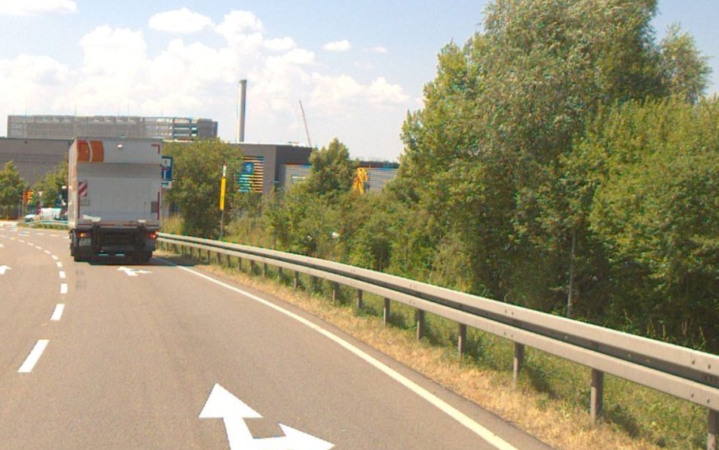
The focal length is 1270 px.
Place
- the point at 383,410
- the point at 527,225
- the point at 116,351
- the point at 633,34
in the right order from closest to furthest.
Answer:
the point at 383,410 → the point at 116,351 → the point at 633,34 → the point at 527,225

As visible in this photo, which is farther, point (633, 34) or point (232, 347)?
point (633, 34)

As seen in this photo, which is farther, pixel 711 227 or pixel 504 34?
pixel 504 34

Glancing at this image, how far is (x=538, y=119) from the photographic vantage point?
37.1m

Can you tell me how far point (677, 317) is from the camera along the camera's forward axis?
111ft

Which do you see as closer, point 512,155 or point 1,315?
point 1,315

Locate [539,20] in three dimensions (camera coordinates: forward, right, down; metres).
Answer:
(38.72, 5.33, -5.84)

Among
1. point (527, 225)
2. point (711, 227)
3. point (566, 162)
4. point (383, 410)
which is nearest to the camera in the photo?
point (383, 410)

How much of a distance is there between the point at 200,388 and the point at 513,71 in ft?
89.8

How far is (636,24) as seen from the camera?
3702 cm

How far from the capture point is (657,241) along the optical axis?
1143 inches

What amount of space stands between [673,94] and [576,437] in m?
28.1

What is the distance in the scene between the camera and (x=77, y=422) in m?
9.23

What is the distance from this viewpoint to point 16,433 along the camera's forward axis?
8.72 m

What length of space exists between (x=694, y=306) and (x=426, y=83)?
12721mm

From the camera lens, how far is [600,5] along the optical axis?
3815cm

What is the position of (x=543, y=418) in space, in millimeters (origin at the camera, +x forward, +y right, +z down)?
(10046, 1410, 1421)

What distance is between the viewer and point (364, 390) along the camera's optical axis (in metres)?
11.4

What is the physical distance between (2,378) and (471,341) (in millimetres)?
5170

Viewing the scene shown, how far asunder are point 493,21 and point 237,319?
24.0 m

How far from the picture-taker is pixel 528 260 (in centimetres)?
4198

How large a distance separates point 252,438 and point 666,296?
1044 inches

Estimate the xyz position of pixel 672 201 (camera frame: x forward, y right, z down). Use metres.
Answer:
(30.24, 7.16, -0.54)
